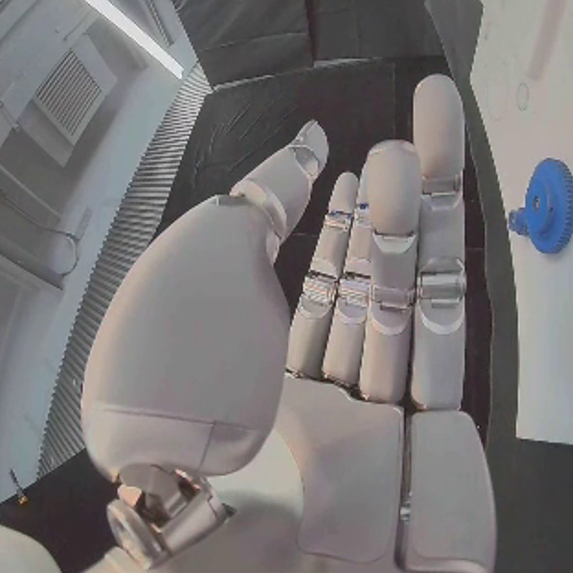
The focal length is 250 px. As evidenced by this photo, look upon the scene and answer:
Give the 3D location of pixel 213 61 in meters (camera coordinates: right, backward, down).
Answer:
(-0.383, -1.047, -0.944)

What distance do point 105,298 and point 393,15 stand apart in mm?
1825

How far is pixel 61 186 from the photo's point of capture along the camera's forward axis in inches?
50.81

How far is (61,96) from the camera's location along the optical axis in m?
1.05

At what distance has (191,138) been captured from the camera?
1138 millimetres

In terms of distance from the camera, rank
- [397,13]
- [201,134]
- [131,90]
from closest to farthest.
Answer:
[397,13], [201,134], [131,90]

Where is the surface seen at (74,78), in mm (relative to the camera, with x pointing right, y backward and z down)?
(-1509, -1080, -1113)

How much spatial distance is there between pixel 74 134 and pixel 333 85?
5.945ft

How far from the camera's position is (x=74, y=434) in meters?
0.99

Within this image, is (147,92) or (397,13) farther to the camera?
(147,92)

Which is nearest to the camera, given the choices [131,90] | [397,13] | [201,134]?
[397,13]

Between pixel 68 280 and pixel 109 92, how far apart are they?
1226 millimetres

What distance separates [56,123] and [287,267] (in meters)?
1.81

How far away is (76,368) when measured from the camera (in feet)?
3.68

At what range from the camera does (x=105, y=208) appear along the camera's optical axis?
1.33 metres

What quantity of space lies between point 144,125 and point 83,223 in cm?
72.3

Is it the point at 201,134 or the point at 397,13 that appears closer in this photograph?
the point at 397,13

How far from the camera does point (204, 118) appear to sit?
1.15m

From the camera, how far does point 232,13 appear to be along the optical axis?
83.7cm

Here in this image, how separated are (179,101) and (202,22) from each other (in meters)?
0.62

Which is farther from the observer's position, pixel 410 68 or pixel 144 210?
pixel 144 210

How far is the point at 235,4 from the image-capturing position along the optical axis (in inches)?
31.52

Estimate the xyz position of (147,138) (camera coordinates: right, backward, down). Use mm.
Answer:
(-979, -1435, -806)
